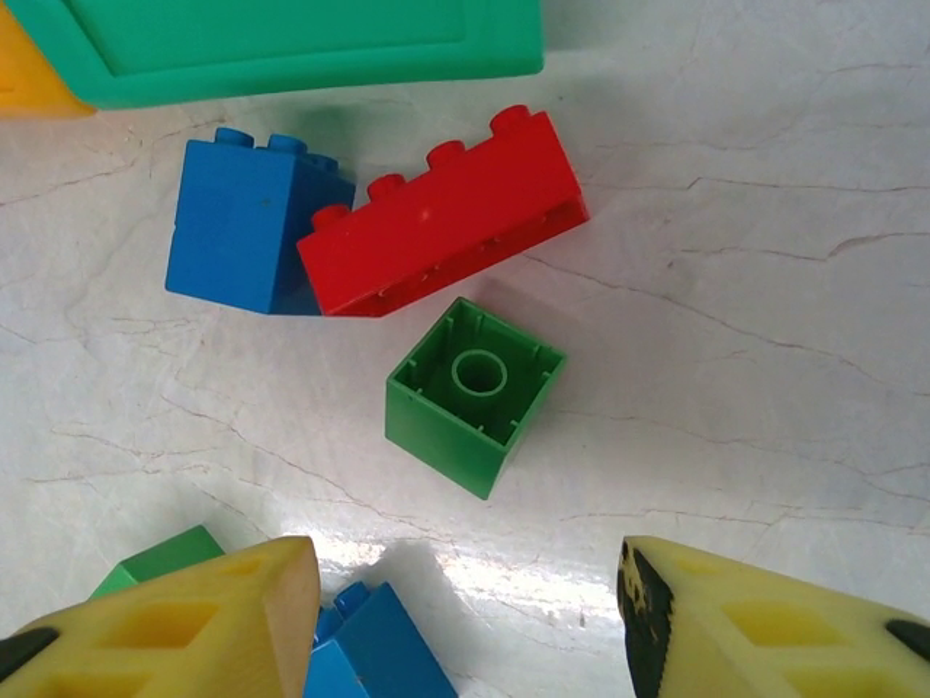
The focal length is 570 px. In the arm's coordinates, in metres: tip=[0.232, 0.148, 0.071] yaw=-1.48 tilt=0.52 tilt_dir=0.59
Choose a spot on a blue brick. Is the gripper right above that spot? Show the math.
Blue brick: at (250, 199)
Where the gripper would land: (527, 481)
Offset right in the image ≈ -0.060 m
Offset up in the image ≈ 0.072 m
Image right, in the arm's axes = (cos(yaw), sin(yaw)) = (cos(-1.48), sin(-1.48)) = (0.091, -0.996)
Image up, in the arm's axes = (-sin(yaw), cos(yaw)) = (0.996, 0.091)
Move = offset right × image right + offset up × image up = -0.060 × (0.091, -0.996) + 0.072 × (0.996, 0.091) = (0.066, 0.066) m
Goal = tip + move = (0.232, 0.148) + (0.066, 0.066) = (0.298, 0.214) m
Length of the move = √(0.066² + 0.066²) = 0.093 m
Lined up (within 0.02 m)? 0.093 ≥ 0.02, so no
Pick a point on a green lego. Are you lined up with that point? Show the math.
Green lego: at (472, 384)
Where the gripper would land: (527, 481)
Offset right in the image ≈ -0.012 m
Offset up in the image ≈ 0.027 m
Image right, in the arm's axes = (cos(yaw), sin(yaw)) = (cos(-1.48), sin(-1.48)) = (0.091, -0.996)
Image up, in the arm's axes = (-sin(yaw), cos(yaw)) = (0.996, 0.091)
Move = offset right × image right + offset up × image up = -0.012 × (0.091, -0.996) + 0.027 × (0.996, 0.091) = (0.026, 0.014) m
Goal = tip + move = (0.232, 0.148) + (0.026, 0.014) = (0.258, 0.162) m
Length of the move = √(0.026² + 0.014²) = 0.030 m
Lined up (within 0.02 m)? 0.030 ≥ 0.02, so no
